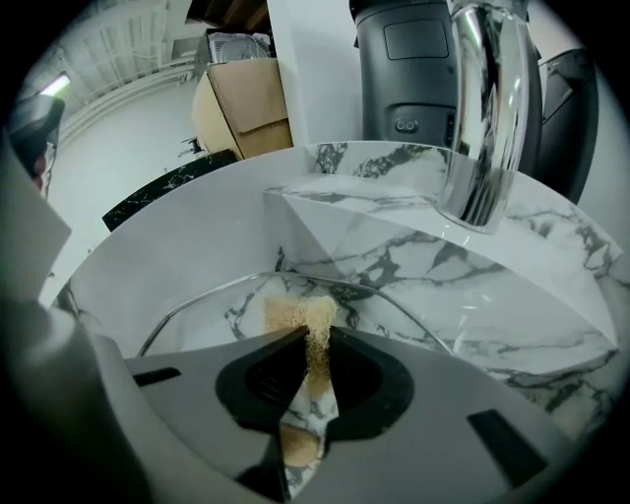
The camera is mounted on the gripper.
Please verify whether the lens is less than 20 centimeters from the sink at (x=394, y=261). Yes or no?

yes

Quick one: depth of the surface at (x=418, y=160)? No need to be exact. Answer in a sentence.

The surface at (x=418, y=160) sits 11 centimeters from the camera.

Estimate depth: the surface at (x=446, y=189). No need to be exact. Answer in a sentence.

The surface at (x=446, y=189) is at a depth of 8 centimeters.

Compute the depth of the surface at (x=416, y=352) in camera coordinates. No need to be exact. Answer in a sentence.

The surface at (x=416, y=352) is at a depth of 6 centimeters.

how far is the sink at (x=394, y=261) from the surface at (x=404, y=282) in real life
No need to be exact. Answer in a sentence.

A string stretched from the surface at (x=404, y=282) to the sink at (x=394, y=261) would measure 2 centimeters.

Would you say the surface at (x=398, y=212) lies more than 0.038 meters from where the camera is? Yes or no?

yes

